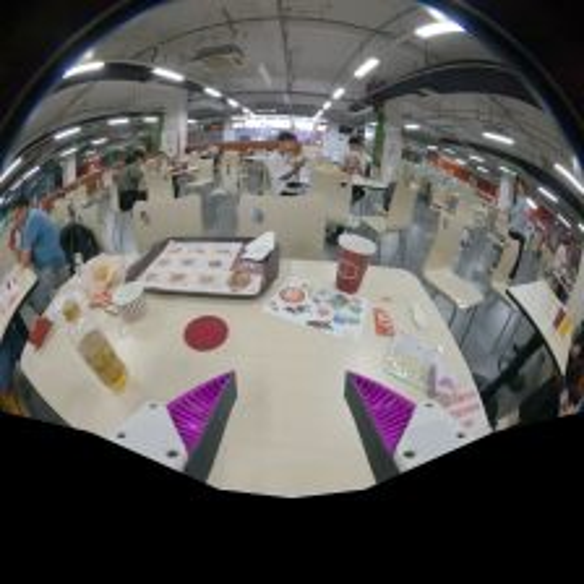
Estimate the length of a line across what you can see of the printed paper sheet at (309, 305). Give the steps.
Real span ≈ 21.0 cm
Edges: (274, 295), (364, 321)
Apparent span = √((364 − 274)² + (321 − 295)²) = 94 px
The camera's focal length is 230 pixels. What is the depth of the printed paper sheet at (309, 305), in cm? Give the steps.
Distance from the camera = focal length × real span ÷ apparent span = 230 × 21.0 ÷ 94 = 51.4 cm
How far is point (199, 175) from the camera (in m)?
2.941
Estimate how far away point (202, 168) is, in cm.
286.4
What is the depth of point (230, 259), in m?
0.620
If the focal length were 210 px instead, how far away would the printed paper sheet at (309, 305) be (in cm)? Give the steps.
Distance from the camera = focal length × real span ÷ apparent span = 210 × 21.0 ÷ 94 = 46.9 cm
